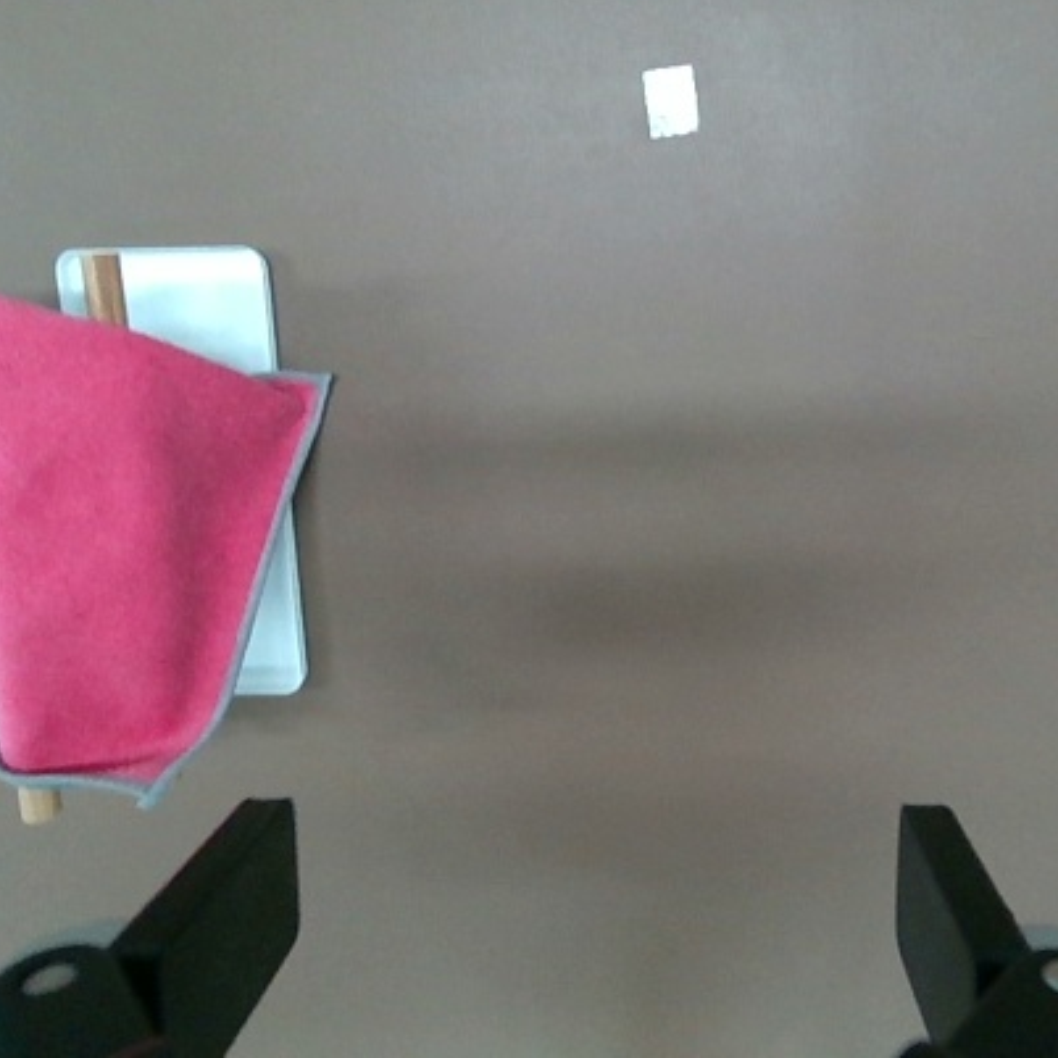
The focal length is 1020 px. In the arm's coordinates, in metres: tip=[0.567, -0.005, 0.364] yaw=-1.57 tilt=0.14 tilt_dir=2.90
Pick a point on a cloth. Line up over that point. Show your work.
Cloth: pixel (127, 467)
Where the gripper would land: (670, 394)
Offset right in the image ≈ -0.227 m
Offset up in the image ≈ -0.007 m
Image right, in the arm's axes = (cos(yaw), sin(yaw)) = (cos(-1.57), sin(-1.57)) = (0.001, -1.000)
Image up, in the arm's axes = (-sin(yaw), cos(yaw)) = (1.000, 0.001)
Move = offset right × image right + offset up × image up = -0.227 × (0.001, -1.000) + (-0.007) × (1.000, 0.001) = (-0.007, 0.227) m
New position = tip + move = (0.567, -0.005) + (-0.007, 0.227) = (0.560, 0.222) m
Distance to move = √((-0.007)² + 0.227²) = 0.227 m
Lined up already (within 0.02 m)? 0.227 ≥ 0.02, so no
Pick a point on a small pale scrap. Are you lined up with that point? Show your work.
Small pale scrap: pixel (672, 98)
Where the gripper would land: (670, 394)
Offset right in the image ≈ 0.004 m
Offset up in the image ≈ 0.147 m
Image right, in the arm's axes = (cos(yaw), sin(yaw)) = (cos(-1.57), sin(-1.57)) = (0.001, -1.000)
Image up, in the arm's axes = (-sin(yaw), cos(yaw)) = (1.000, 0.001)
Move = offset right × image right + offset up × image up = 0.004 × (0.001, -1.000) + 0.147 × (1.000, 0.001) = (0.147, -0.004) m
New position = tip + move = (0.567, -0.005) + (0.147, -0.004) = (0.714, -0.009) m
Distance to move = √(0.147² + (-0.004)²) = 0.147 m
Lined up (within 0.02 m)? 0.147 ≥ 0.02, so no
